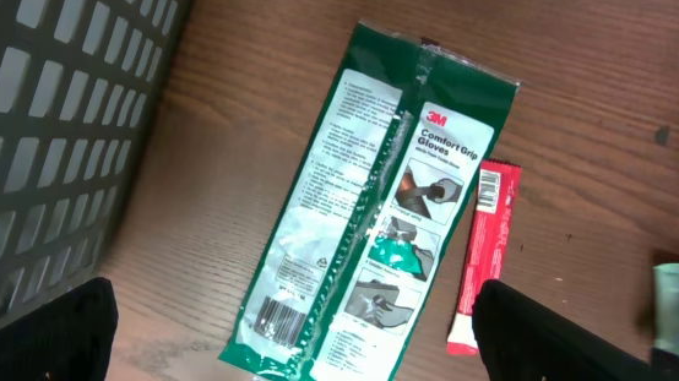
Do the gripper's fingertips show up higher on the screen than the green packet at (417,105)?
no
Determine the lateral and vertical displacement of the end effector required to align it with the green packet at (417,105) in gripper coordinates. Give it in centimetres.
right by 10.1 centimetres / down by 2.8 centimetres
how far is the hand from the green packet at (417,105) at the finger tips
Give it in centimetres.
25.6 centimetres
